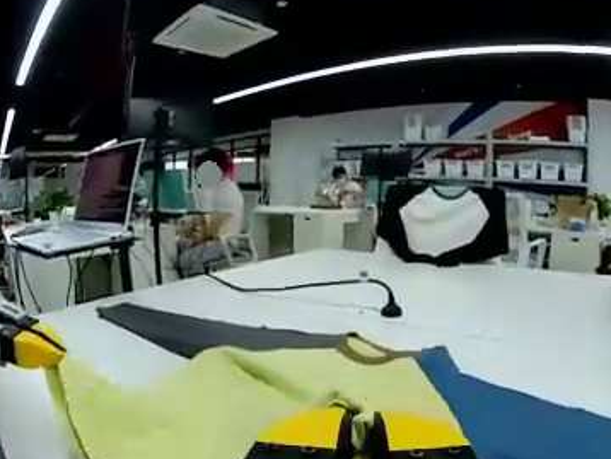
Query: I'd like the distance from the camera to the blue template near column 572, row 444. Tell me briefly.
Result: The camera is 0.21 m from the blue template near column 572, row 444.
Query: From this vantage point, how far off is the point at column 487, row 152? Tell me briefly.
Result: Depth: 4.59 m.
Query: the point at column 576, row 168 further from lens than the point at column 553, row 424
Reply YES or NO.
Result: YES
Query: Range to the point at column 567, row 162? Tell me briefly.
Result: Around 3.85 m.
Query: I'd like the distance from the camera to the point at column 221, row 429. Tell me briefly.
Result: It's roughly 0.27 m from the lens.
Query: Can you tell how far the point at column 272, row 232 is from the camera? Tell me briefly.
Result: 4.58 m, roughly.
Query: I want to know how far the point at column 436, row 132 is from the camera. Tell me briefly.
Result: Close to 5.23 m.
